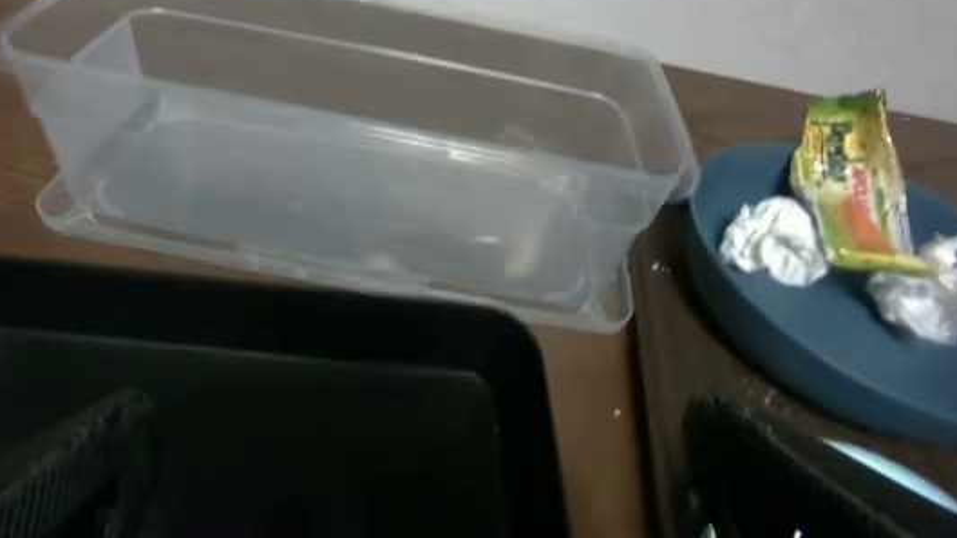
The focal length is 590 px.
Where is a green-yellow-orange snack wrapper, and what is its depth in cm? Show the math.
Position in the image: (845, 165)
Opposite edges: (807, 204), (901, 178)
Span in the image = sqrt((901 - 807)**2 + (204 - 178)**2) = 98 px
True span ~ 5.7 cm
Distance = focal length * true span / span in the image = 590 * 5.7 / 98 = 34.3 cm
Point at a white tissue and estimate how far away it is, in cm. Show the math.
Position in the image: (769, 236)
Opposite edges: (769, 271), (793, 199)
Span in the image = sqrt((793 - 769)**2 + (271 - 199)**2) = 76 px
True span ~ 4.5 cm
Distance = focal length * true span / span in the image = 590 * 4.5 / 76 = 34.9 cm
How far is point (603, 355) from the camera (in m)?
0.30
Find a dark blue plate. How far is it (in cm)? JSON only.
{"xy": [809, 348], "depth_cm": 26.7}
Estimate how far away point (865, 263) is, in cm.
33.0
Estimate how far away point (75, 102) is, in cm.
25.7
